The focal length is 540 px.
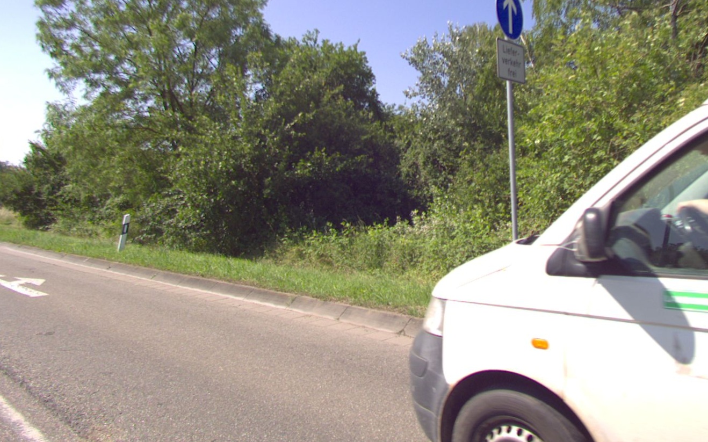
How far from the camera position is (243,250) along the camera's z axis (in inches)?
578

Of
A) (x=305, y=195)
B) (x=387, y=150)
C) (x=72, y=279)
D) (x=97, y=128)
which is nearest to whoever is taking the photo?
(x=72, y=279)

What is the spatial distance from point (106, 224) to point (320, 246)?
45.5 feet

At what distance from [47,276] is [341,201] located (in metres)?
9.27

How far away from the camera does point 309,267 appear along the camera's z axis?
1221cm

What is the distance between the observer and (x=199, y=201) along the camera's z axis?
1424 centimetres

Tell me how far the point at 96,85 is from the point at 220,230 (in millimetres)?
5848

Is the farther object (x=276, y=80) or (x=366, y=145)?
(x=366, y=145)

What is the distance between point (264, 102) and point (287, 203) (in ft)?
10.2

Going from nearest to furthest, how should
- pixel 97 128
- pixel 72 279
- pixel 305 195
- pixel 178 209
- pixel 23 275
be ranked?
pixel 72 279, pixel 23 275, pixel 178 209, pixel 97 128, pixel 305 195

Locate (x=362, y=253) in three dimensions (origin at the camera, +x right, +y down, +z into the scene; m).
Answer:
(0.18, 0.65, 11.41)

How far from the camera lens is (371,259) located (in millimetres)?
11337

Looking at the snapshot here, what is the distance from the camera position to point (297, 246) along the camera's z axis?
43.3ft

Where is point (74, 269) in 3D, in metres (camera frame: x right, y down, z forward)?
(-5.92, 0.99, 11.97)

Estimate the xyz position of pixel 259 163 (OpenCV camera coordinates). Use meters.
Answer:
(-2.55, -1.51, 14.66)

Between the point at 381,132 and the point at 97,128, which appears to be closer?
the point at 97,128

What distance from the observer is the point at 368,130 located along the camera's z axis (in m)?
20.5

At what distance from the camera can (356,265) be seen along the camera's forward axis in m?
11.4

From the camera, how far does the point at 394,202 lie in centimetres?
1911

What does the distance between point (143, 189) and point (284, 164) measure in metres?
10.0

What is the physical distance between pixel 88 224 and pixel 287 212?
10563 mm

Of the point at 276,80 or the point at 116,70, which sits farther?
the point at 116,70

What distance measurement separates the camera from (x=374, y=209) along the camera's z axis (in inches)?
797
